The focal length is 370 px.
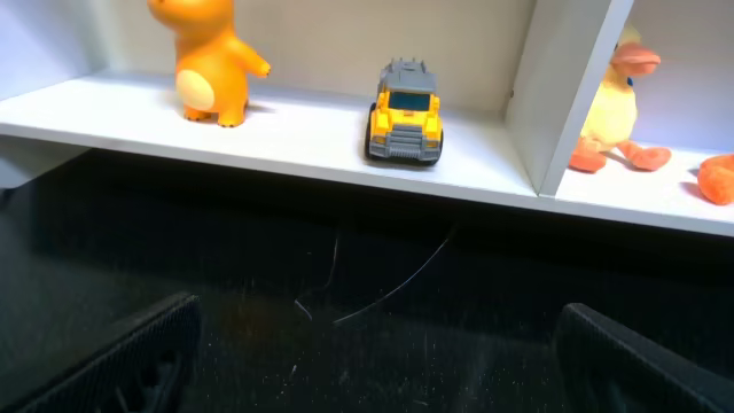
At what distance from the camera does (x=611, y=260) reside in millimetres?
366

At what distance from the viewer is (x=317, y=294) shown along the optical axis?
1.018ft

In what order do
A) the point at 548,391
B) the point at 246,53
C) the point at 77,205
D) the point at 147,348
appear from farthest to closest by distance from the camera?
the point at 77,205
the point at 246,53
the point at 548,391
the point at 147,348

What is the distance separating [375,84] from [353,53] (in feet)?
0.144

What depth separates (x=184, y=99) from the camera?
1.139ft

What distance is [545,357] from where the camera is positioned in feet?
0.887

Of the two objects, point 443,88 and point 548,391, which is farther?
point 443,88

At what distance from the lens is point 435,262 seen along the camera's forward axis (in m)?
0.353

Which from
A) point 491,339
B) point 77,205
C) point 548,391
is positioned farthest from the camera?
point 77,205

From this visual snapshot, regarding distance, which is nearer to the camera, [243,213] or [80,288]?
[80,288]

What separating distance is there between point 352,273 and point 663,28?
370 mm

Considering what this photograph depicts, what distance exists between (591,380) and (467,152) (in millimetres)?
283

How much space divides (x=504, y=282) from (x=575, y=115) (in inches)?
6.11

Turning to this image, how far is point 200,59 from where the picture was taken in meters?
0.321

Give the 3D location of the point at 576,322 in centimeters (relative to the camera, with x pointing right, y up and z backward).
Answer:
(5.3, -2.8, -9.0)

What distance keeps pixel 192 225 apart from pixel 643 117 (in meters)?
0.484

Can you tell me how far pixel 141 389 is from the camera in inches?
3.16

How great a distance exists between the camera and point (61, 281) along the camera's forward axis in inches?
12.01

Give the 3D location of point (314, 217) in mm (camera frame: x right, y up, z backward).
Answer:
(-47, -11, -401)

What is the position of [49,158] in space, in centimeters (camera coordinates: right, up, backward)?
(-37.2, 5.8, -44.3)

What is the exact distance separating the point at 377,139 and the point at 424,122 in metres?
0.038

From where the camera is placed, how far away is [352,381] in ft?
0.811

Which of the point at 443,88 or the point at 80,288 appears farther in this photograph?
the point at 443,88
